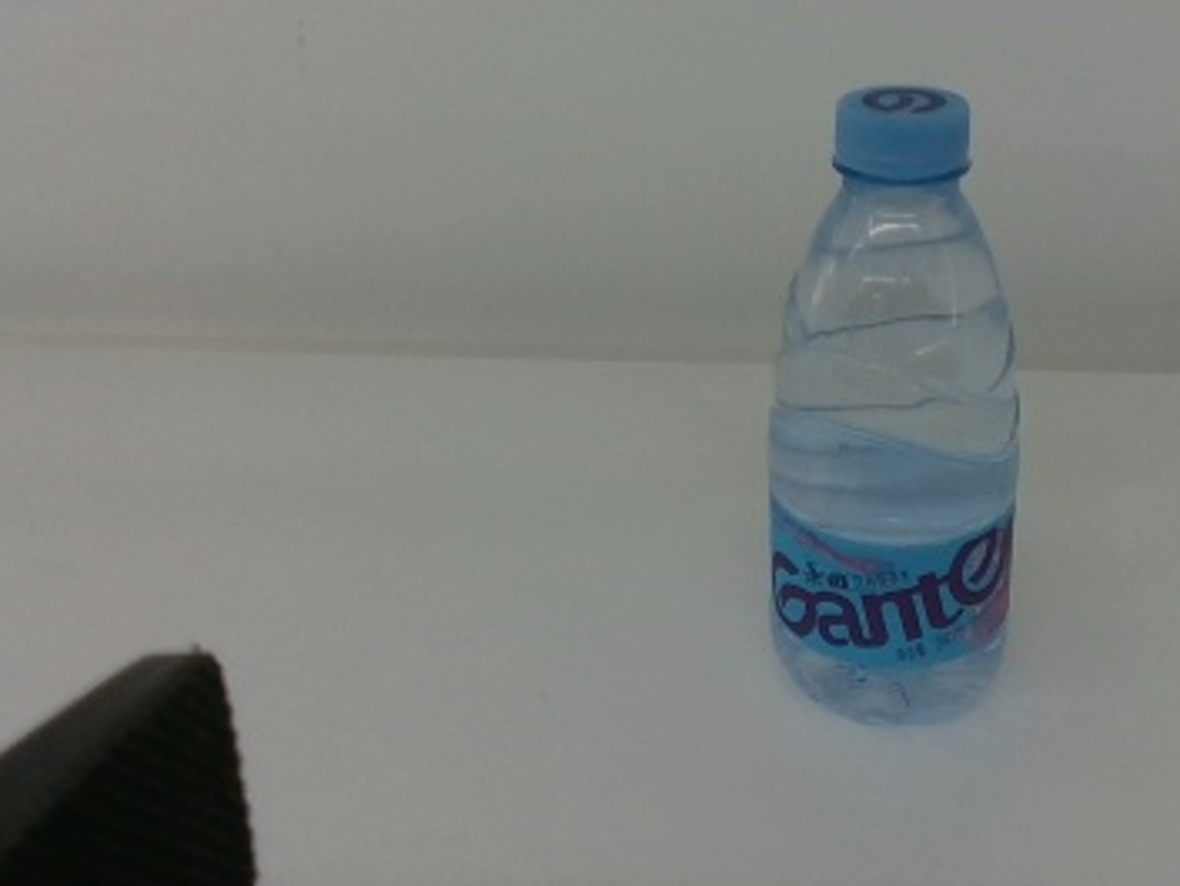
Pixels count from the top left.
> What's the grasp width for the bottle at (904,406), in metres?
0.059 metres.
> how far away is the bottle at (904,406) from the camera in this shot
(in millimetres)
348 millimetres.
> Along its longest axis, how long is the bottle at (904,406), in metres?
0.161 metres.
